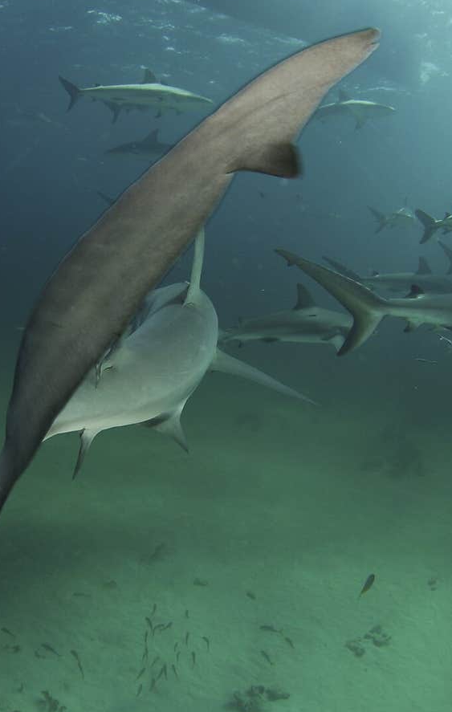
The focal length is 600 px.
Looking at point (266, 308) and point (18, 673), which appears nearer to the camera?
point (18, 673)

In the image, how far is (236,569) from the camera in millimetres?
9069

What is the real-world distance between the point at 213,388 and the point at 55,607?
13.9 m

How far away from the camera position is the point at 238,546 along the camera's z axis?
32.1 ft

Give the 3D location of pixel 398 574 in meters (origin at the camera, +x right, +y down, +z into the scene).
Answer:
(2.68, 3.42, 9.50)

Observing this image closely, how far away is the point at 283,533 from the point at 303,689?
11.8 ft

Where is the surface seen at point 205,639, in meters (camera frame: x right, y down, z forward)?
(-0.26, 3.58, 7.47)

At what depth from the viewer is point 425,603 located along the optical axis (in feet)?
28.7

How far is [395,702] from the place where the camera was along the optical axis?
22.4 feet

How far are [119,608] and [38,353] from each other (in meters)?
7.92

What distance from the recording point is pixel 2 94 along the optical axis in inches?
2341

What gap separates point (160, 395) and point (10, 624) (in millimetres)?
6501

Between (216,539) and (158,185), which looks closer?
(158,185)

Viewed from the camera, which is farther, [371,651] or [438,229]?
[438,229]

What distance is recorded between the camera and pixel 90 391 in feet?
5.17

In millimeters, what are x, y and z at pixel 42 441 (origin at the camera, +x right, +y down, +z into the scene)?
(-222, 103, 702)

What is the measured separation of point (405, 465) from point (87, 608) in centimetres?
950

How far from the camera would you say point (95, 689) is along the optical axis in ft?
21.3

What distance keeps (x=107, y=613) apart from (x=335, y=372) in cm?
1954

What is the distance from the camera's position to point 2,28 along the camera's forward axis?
3925 centimetres

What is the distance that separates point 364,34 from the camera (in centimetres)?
85

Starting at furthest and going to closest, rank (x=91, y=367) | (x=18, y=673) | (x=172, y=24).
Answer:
(x=172, y=24) > (x=18, y=673) > (x=91, y=367)

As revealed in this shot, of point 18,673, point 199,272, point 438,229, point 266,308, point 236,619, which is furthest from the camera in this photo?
point 266,308
